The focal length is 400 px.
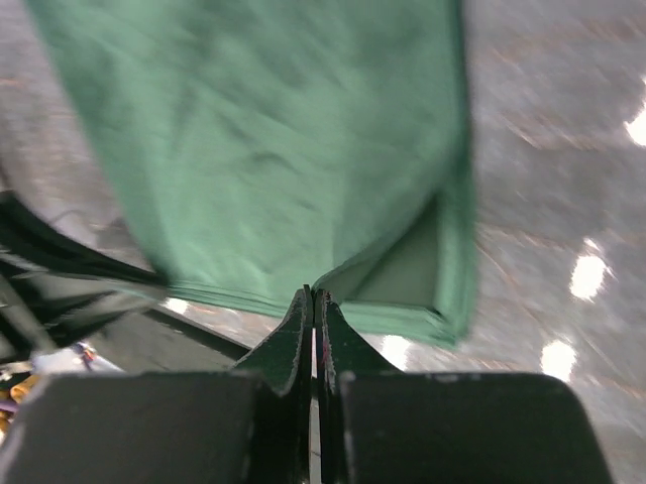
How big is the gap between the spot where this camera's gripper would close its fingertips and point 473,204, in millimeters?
74

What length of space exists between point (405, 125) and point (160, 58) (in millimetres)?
144

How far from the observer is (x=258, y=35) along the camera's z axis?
176 mm

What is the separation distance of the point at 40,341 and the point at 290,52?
0.791 feet

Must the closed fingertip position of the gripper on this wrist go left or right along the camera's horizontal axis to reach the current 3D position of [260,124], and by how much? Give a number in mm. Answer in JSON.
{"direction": "left", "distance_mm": 28}

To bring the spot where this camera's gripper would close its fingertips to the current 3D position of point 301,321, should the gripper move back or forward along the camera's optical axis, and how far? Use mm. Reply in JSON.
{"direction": "back", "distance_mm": 40}

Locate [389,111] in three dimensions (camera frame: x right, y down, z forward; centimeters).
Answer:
(2.8, -5.4, 16.1)

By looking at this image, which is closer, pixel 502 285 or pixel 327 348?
pixel 327 348

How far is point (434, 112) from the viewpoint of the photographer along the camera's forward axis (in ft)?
0.497

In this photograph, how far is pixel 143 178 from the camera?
0.274 m

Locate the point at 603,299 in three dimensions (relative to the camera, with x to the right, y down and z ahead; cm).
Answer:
(10.8, 2.2, 14.9)

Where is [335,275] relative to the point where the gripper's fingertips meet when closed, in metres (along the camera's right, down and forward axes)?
(0.010, -0.003, 0.066)

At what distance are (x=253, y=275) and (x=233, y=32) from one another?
14.1cm

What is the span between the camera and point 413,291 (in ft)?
0.639

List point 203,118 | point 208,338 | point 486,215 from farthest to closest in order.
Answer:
point 208,338 > point 203,118 > point 486,215

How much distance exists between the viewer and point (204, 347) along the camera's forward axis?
33.8cm

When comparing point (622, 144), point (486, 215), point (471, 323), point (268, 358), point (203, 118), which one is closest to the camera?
point (268, 358)

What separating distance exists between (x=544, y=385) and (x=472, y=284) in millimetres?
151

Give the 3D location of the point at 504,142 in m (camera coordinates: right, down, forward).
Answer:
(0.067, -0.037, 0.143)

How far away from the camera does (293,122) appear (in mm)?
188

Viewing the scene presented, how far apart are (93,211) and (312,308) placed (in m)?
0.292

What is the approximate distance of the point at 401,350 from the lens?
217 mm

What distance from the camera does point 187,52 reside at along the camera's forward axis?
0.203 metres

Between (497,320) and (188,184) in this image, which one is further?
(188,184)

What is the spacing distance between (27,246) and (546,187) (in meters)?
0.280

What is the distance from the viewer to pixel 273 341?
0.094 m
